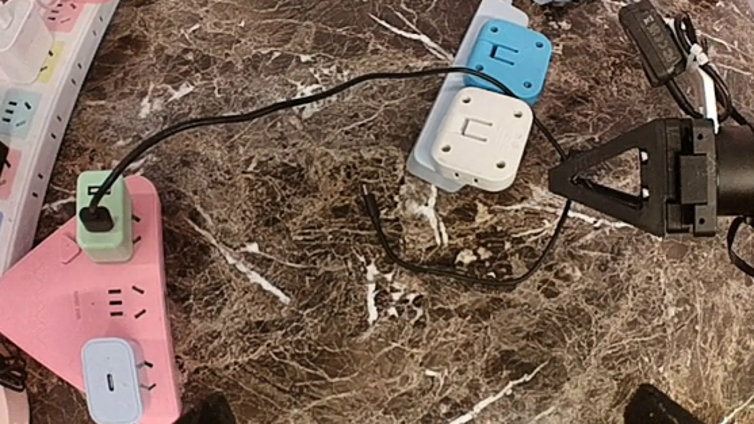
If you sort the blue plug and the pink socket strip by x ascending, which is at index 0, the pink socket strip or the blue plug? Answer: the pink socket strip
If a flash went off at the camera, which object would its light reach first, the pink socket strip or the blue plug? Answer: the pink socket strip
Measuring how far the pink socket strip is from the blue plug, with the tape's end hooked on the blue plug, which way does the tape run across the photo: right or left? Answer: left
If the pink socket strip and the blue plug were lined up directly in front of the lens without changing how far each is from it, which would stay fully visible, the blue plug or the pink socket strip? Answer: the pink socket strip
